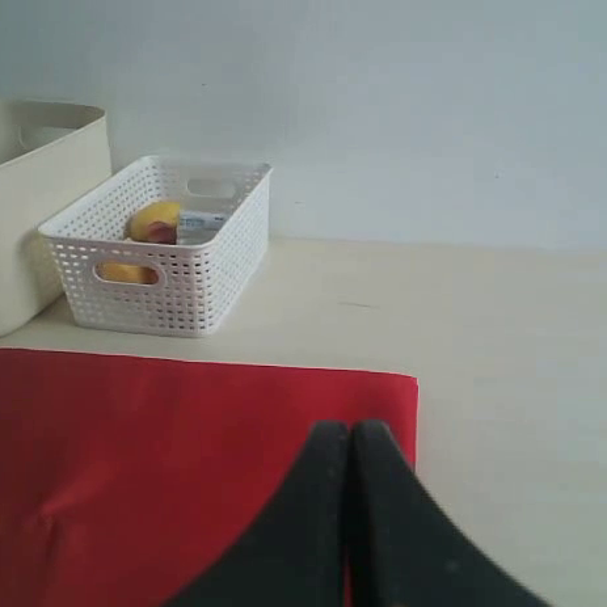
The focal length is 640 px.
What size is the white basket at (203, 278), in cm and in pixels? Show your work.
Actual size: about 21.0 cm
Edge pixels: (45, 237), (264, 253)
Size in the image = sqrt((264 - 45)^2 + (253 - 237)^2) = 220 px
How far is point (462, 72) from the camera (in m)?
0.611
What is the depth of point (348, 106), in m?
0.641
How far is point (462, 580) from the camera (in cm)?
6.9
